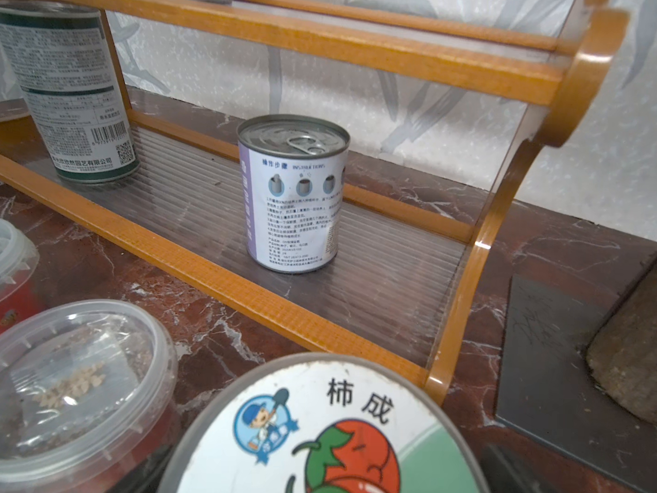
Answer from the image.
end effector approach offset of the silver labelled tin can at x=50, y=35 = 22 cm
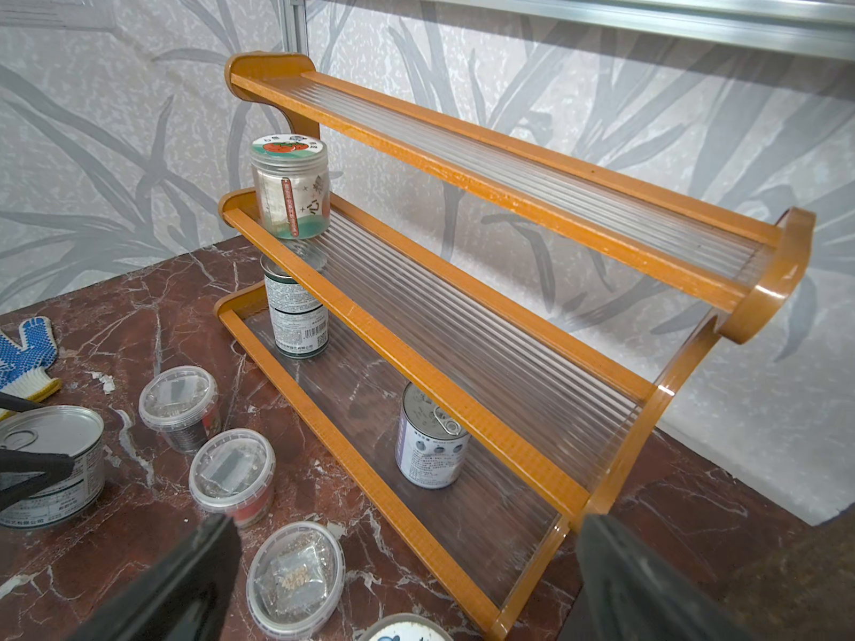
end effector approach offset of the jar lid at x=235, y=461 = 18 cm
